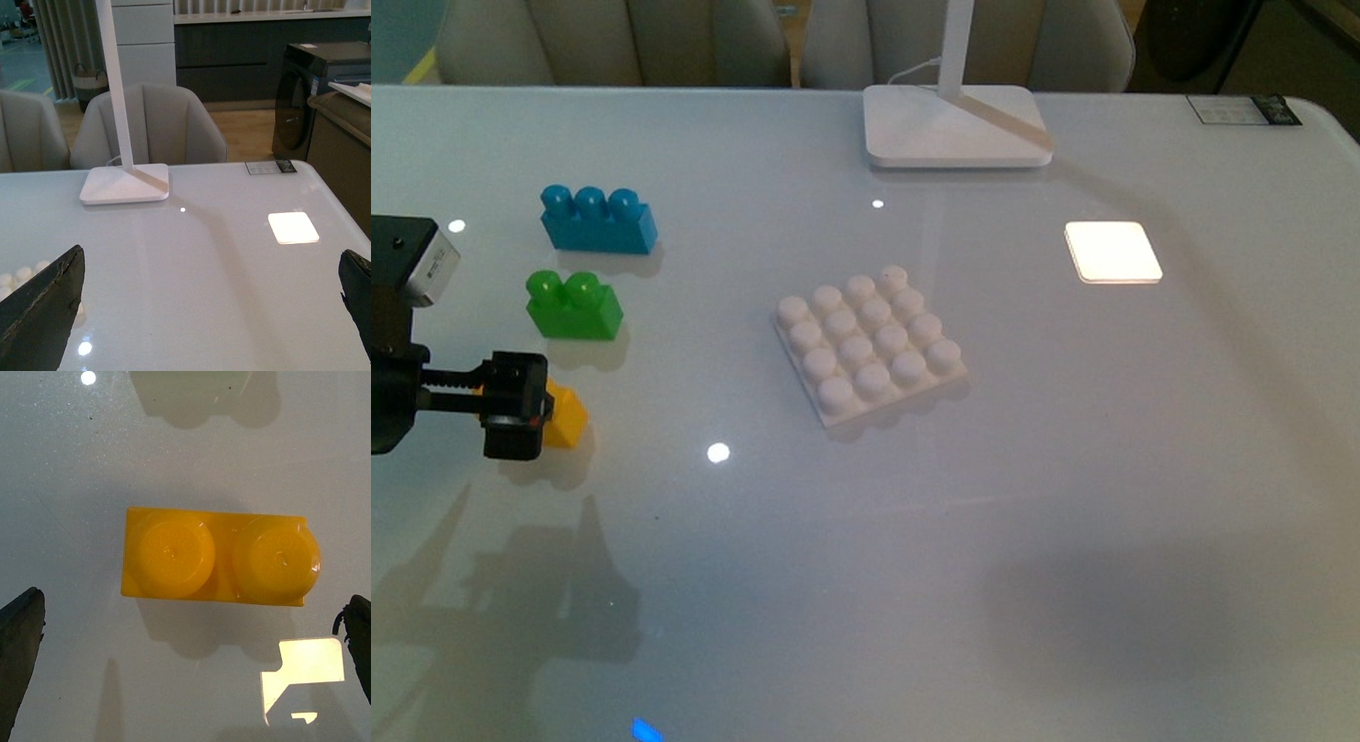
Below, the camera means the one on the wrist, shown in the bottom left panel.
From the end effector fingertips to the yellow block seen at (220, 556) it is 2 cm.
